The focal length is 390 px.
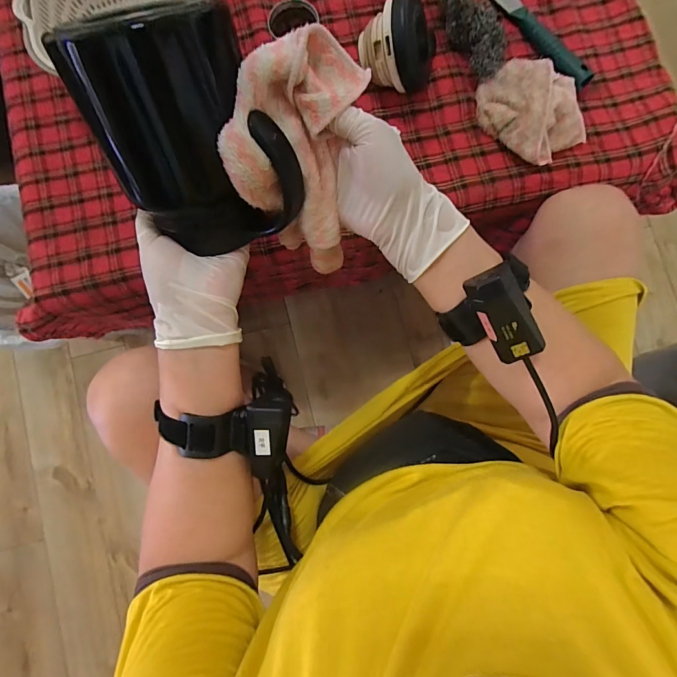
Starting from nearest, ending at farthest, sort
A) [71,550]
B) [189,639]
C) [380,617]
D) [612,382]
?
[380,617], [189,639], [612,382], [71,550]

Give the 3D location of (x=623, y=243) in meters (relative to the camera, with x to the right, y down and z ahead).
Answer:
(0.293, -0.097, 0.398)

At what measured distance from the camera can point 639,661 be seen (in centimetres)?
16.2

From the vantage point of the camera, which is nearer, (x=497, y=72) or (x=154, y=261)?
(x=154, y=261)

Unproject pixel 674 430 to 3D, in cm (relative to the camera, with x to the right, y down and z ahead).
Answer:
(21.9, 6.0, 25.3)

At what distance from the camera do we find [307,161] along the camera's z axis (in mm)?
292

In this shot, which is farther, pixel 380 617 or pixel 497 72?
pixel 497 72

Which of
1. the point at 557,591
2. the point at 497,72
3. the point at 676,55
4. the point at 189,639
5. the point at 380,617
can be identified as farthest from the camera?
the point at 676,55

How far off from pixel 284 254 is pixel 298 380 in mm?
461

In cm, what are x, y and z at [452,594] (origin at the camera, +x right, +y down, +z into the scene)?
(6.4, 14.5, 21.9)

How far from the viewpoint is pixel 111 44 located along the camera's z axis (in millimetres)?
232

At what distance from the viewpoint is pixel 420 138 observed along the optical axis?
458 mm

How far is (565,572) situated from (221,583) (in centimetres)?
24.3

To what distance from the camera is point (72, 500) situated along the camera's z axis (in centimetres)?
84.2

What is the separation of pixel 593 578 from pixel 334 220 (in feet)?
0.924

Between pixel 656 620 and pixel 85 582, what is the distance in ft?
3.370

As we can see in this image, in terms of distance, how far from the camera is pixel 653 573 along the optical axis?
0.190 m

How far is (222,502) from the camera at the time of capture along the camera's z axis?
0.325 m

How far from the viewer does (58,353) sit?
864 millimetres

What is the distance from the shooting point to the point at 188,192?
0.306 metres

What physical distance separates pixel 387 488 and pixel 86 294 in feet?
1.321

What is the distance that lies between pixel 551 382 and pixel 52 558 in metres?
1.037
